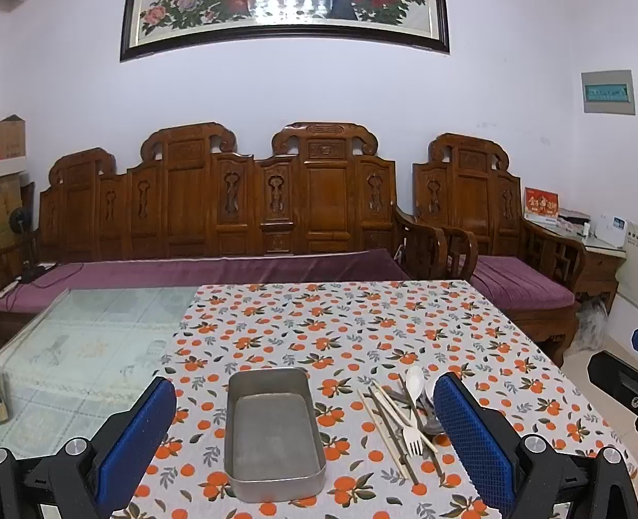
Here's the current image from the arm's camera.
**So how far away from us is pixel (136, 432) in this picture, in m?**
0.074

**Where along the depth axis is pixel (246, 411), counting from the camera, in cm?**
45.3

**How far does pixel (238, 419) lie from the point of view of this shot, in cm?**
43.4

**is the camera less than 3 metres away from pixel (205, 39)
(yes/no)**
yes

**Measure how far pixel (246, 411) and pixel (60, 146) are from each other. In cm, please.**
196.2

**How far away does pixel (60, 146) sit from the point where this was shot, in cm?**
138.5

